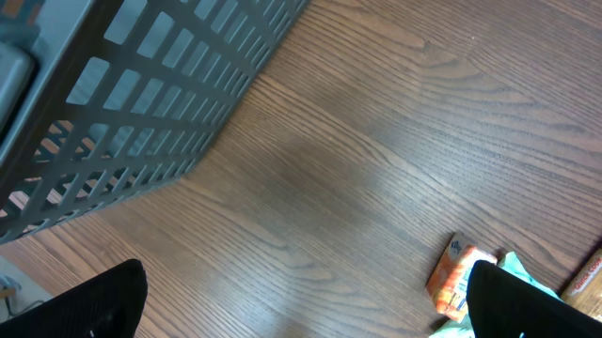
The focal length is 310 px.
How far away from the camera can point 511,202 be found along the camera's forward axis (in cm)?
32.9

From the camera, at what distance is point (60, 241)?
432 millimetres

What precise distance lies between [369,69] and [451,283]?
0.243 m

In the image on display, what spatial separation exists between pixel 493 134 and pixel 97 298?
37.0cm

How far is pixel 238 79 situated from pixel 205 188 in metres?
0.150

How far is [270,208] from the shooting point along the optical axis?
376 millimetres

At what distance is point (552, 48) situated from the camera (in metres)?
0.317

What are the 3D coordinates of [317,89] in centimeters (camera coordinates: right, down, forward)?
(1.8, -9.5, 36.1)

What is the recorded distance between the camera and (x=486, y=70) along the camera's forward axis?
12.92 inches

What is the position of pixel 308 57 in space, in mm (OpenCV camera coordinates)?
(8, -133, 361)

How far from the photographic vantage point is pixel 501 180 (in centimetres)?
33.0

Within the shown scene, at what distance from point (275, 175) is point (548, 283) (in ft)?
1.063

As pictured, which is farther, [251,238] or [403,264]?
[251,238]

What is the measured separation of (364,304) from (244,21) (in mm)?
326

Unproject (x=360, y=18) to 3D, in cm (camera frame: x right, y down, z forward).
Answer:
(6.7, -17.5, 34.9)

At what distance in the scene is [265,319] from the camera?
38.4 centimetres

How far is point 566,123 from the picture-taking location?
0.317 m

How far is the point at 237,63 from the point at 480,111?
0.262 metres

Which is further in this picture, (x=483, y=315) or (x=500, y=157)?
(x=500, y=157)

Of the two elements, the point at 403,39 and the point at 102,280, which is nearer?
the point at 102,280

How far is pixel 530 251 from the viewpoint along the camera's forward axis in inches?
12.90
